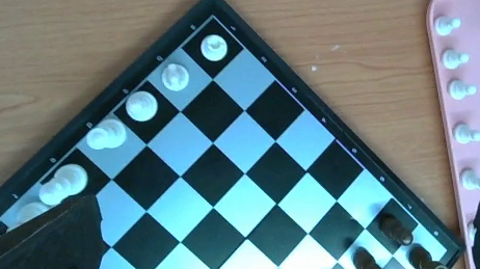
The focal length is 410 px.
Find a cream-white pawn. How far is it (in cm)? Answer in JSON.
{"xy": [141, 104], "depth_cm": 26.8}
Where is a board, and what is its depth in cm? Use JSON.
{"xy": [239, 198], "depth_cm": 28.6}
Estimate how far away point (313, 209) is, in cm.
29.7
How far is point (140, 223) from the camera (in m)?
0.27
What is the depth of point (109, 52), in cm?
28.9
